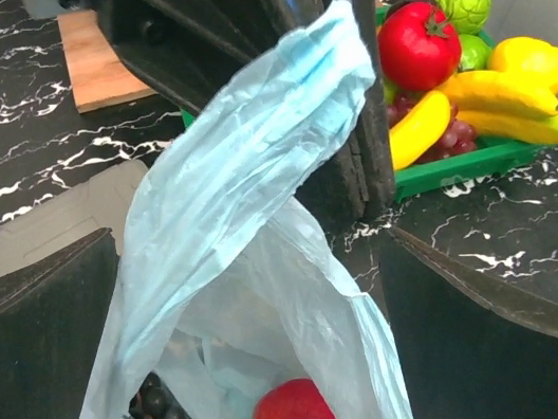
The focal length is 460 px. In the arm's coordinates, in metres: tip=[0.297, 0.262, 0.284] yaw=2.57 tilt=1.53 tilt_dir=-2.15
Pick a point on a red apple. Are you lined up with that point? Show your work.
Red apple: pixel (293, 406)
Going straight down, the gripper lands at: (246, 237)
Offset right in the picture ≈ 0.034 m
Offset up in the picture ≈ -0.012 m
Picture right, in the arm's axes = (cos(yaw), sin(yaw)) = (cos(2.57), sin(2.57)) = (-0.841, 0.541)
Picture up, in the arm's axes = (-sin(yaw), cos(yaw)) = (-0.541, -0.841)
Move = offset right · picture right + offset up · picture up = 0.034 · (-0.841, 0.541) + (-0.012) · (-0.541, -0.841) = (-0.022, 0.028) m
New position = tip + move = (0.297, 0.262) + (-0.022, 0.028) = (0.275, 0.290) m
Distance to move = √((-0.022)² + 0.028²) = 0.036 m
Lined up (within 0.02 m)? 0.036 ≥ 0.02, so no
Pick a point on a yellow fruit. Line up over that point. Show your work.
Yellow fruit: pixel (523, 54)
Going straight down, the gripper lands at: (246, 237)
Offset right in the picture ≈ 0.272 m
Offset up in the picture ≈ 0.283 m
Picture right, in the arm's axes = (cos(yaw), sin(yaw)) = (cos(2.57), sin(2.57)) = (-0.841, 0.541)
Picture up, in the arm's axes = (-sin(yaw), cos(yaw)) = (-0.541, -0.841)
Move = offset right · picture right + offset up · picture up = 0.272 · (-0.841, 0.541) + 0.283 · (-0.541, -0.841) = (-0.382, -0.091) m
New position = tip + move = (0.297, 0.262) + (-0.382, -0.091) = (-0.085, 0.171) m
Distance to move = √((-0.382)² + (-0.091)²) = 0.393 m
Lined up already (within 0.02 m)? 0.393 ≥ 0.02, so no
